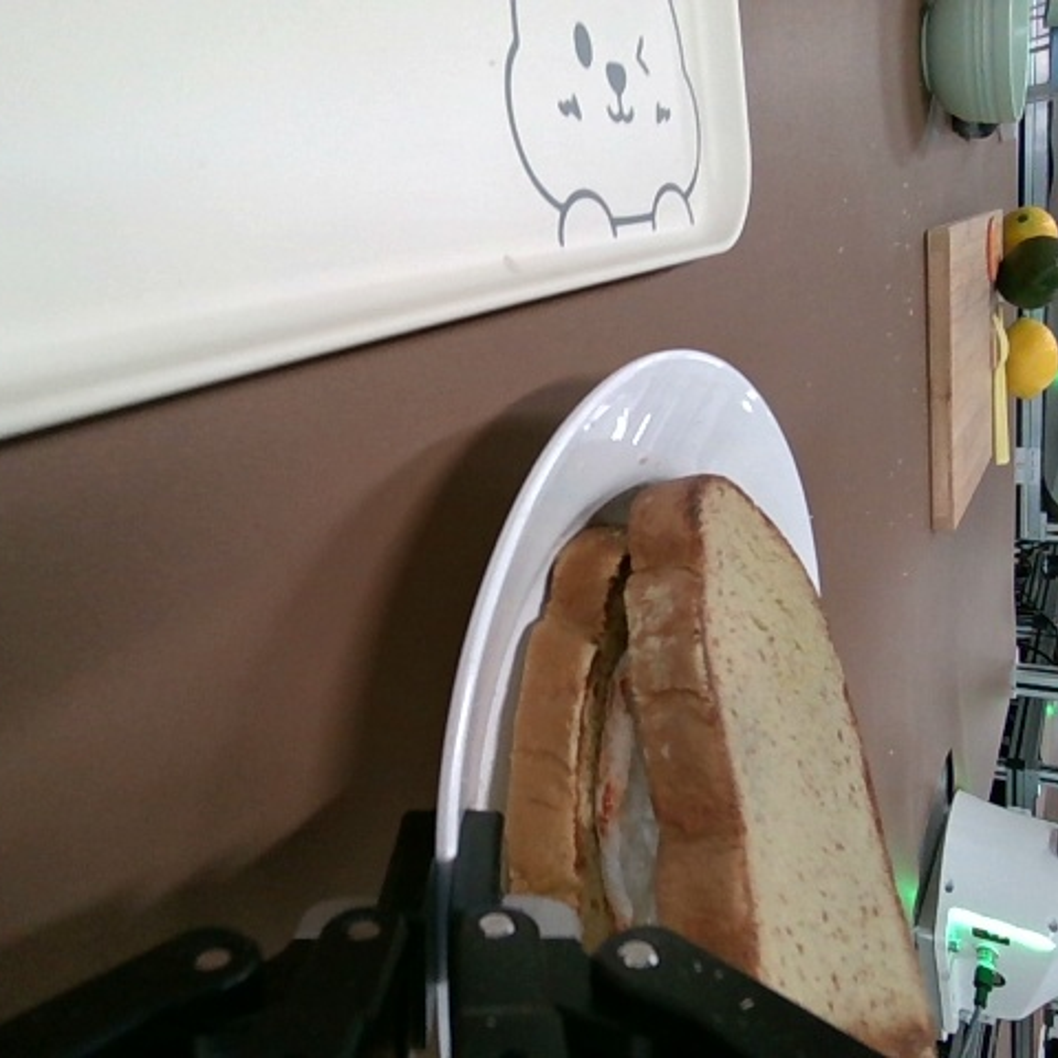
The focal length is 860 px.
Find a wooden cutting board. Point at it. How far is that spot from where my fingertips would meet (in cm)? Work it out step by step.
Where the fingertips would meet: pixel (449, 861), depth ≈ 16.4 cm
Wooden cutting board: pixel (964, 252), depth ≈ 67.2 cm
Ahead = object depth - fingertip depth = 67.2 - 16.4 = 50.8 cm
Right of the fingertips ≈ 37.7 cm
Down from the fingertips ≈ -29.0 cm
Distance = √(ahead² + right² + down²) = √(50.8² + 37.7² + (-29.0)²) = 69.6 cm
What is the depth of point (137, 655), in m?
0.129
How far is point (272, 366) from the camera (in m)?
0.143
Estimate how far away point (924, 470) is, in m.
0.646
